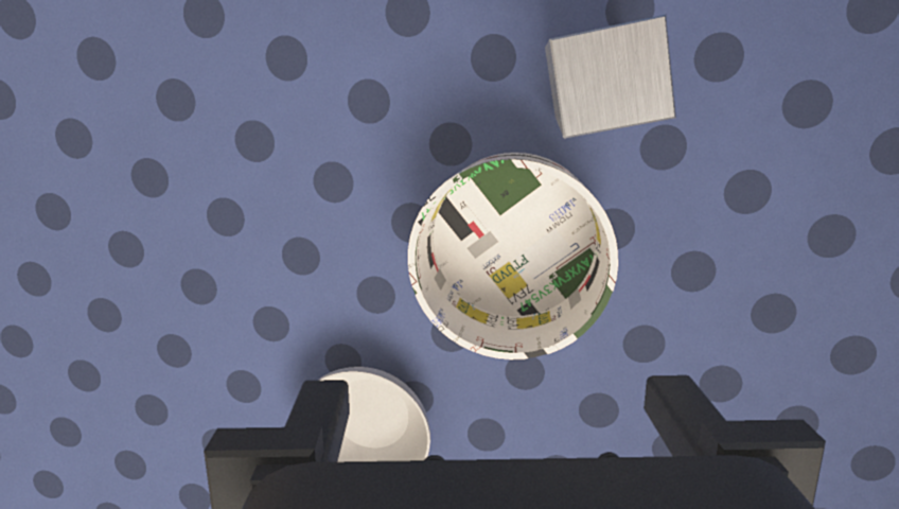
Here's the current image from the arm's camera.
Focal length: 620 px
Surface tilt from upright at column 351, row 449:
56°
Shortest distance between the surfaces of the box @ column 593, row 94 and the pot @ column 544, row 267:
2cm
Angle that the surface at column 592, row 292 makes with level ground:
86°
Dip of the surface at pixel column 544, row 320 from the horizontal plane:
86°
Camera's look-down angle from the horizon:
72°
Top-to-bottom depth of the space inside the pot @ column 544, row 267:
5cm
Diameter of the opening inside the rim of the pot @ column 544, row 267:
10cm
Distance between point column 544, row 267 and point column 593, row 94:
15cm
